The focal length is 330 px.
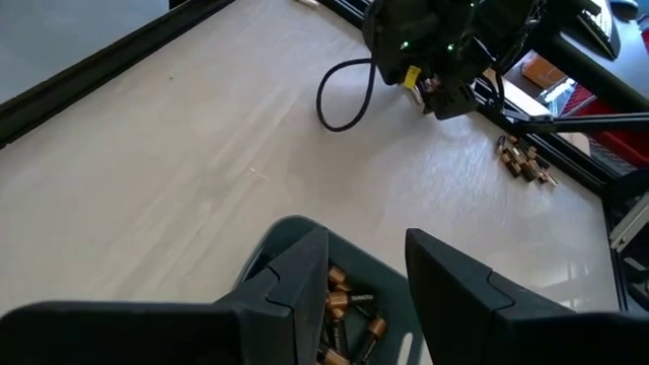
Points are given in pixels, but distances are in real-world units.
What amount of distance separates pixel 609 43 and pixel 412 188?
0.80 meters

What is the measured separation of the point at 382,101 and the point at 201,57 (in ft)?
0.83

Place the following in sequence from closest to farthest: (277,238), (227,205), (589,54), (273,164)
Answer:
(277,238) → (227,205) → (273,164) → (589,54)

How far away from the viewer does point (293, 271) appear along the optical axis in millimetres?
73

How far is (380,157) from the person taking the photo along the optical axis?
0.43 meters

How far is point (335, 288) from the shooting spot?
11.89 inches

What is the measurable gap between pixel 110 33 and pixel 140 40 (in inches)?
1.22

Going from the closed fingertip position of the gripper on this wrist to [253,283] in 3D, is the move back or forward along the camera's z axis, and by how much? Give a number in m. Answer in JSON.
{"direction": "back", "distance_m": 0.042}

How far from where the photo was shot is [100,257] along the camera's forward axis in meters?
0.26

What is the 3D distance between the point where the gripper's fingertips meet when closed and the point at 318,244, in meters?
0.02

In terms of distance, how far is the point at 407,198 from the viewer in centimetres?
41.4

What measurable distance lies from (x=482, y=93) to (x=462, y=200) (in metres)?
0.24

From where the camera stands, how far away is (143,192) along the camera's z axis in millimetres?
294

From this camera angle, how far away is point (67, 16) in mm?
353

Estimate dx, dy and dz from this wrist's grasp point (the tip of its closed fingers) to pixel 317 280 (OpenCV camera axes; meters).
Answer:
(-0.013, 0.006, -0.023)

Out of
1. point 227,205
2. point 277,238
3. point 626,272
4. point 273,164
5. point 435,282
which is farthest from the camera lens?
point 626,272

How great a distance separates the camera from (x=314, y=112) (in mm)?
423

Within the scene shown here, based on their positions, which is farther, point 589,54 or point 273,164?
point 589,54

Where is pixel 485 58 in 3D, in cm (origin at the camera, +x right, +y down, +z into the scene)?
(24.5, -19.8, 50.6)

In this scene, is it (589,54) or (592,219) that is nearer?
(592,219)

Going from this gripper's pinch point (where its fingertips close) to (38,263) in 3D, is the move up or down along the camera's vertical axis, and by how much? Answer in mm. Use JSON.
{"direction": "down", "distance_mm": 38}

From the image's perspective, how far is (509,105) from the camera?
0.60m

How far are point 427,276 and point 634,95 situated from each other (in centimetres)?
100.8

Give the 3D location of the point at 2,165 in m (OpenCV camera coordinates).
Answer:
(-0.261, -0.016, 0.261)

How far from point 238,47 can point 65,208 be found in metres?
0.28

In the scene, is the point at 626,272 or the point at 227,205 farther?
the point at 626,272

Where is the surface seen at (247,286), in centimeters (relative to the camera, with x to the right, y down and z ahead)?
(-1.6, 2.0, 6.6)
